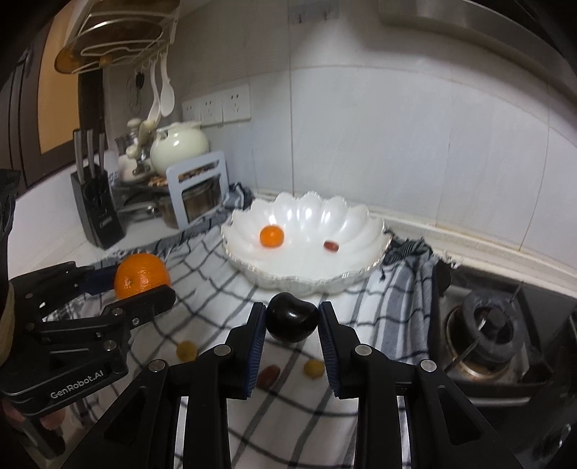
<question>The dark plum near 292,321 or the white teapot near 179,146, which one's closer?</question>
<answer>The dark plum is in front.</answer>
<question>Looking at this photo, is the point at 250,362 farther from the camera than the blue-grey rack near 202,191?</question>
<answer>no</answer>
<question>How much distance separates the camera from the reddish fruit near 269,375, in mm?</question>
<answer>Close to 210 millimetres.</answer>
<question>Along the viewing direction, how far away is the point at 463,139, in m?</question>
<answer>Somewhere near 0.292 metres.</answer>
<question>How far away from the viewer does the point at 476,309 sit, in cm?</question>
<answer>The depth is 21.9 centimetres.</answer>
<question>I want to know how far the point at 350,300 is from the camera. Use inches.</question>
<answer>12.3 inches or so.</answer>
